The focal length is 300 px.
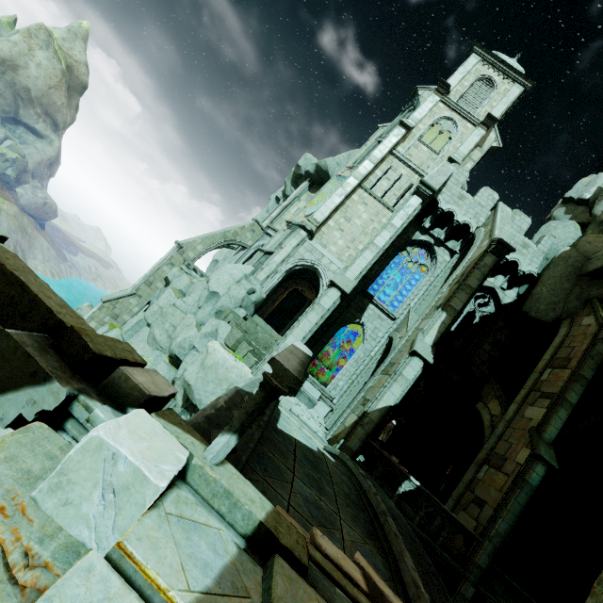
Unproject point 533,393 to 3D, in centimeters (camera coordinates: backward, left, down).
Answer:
(-1368, -1054, 417)

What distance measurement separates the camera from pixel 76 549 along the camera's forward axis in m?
1.54

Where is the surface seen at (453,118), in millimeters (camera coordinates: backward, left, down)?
(-21578, -10890, -13115)

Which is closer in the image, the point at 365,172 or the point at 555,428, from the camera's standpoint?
the point at 555,428

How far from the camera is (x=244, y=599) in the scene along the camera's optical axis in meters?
1.70

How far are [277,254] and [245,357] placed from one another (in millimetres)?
7075

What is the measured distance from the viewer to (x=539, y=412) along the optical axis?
1266 cm

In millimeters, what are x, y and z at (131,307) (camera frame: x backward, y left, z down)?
(-22156, 12498, 450)

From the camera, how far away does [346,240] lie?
19359 mm

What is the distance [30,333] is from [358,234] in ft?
61.1

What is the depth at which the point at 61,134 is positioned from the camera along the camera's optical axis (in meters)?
50.2

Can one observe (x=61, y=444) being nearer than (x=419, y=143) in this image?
Yes

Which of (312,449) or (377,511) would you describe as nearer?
(377,511)

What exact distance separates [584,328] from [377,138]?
55.6ft

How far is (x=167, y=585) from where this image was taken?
4.50 feet

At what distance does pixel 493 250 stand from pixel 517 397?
707 cm

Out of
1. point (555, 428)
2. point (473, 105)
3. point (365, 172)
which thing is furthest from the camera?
point (473, 105)

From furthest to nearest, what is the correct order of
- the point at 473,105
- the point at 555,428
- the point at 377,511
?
1. the point at 473,105
2. the point at 555,428
3. the point at 377,511

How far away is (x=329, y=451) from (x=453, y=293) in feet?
27.5

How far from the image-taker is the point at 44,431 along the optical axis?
6.64ft

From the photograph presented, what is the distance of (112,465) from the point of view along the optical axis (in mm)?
1653

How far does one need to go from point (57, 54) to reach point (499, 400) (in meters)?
69.4

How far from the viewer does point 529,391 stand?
13898 millimetres
